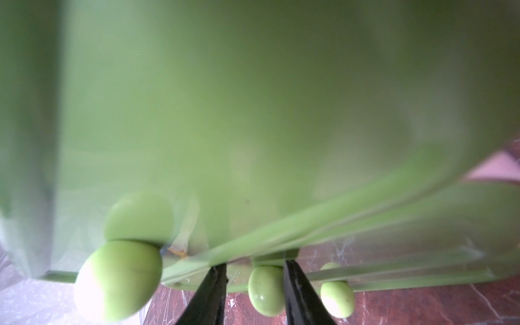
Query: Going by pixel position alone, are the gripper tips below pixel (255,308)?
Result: no
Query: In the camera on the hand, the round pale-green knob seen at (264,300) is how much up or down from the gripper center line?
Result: down 12 mm
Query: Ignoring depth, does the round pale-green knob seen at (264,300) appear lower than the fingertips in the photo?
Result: yes
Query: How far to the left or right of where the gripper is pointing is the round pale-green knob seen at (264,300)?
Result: right 5 mm
